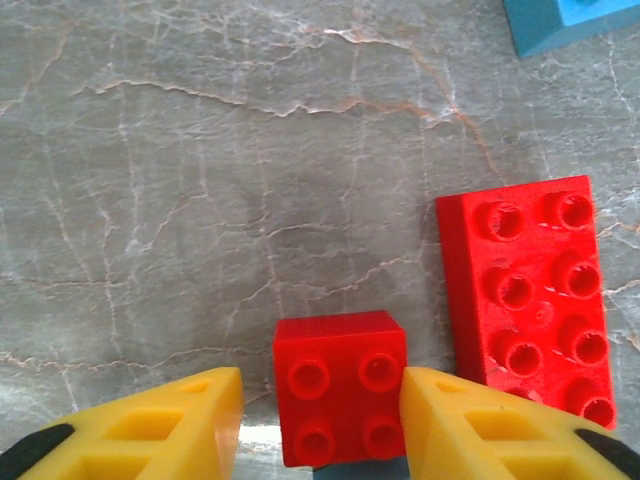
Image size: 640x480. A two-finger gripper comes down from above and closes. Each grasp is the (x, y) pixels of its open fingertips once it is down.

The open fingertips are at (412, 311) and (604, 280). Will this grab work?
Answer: Yes

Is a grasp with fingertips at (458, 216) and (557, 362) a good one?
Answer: No

